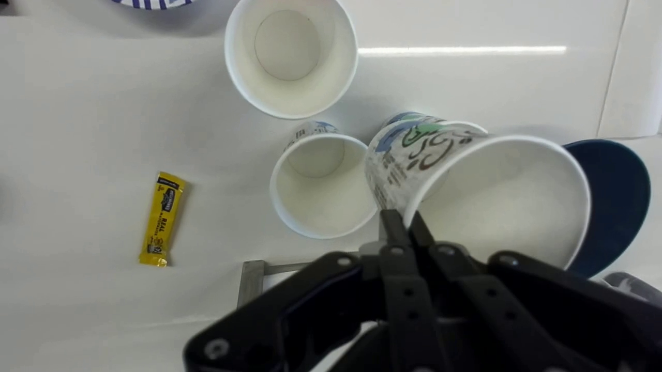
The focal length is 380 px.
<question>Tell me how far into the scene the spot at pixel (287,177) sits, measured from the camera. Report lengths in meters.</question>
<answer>0.347 m</answer>
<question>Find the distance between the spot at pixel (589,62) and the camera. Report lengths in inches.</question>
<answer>15.8 in</answer>
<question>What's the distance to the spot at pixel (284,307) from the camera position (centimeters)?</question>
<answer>9.9 cm</answer>
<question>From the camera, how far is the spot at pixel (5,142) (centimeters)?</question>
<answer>35.3 cm</answer>
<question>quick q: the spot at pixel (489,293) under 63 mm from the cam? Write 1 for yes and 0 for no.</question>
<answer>0</answer>
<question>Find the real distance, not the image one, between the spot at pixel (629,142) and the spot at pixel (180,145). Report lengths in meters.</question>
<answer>0.506 m</answer>
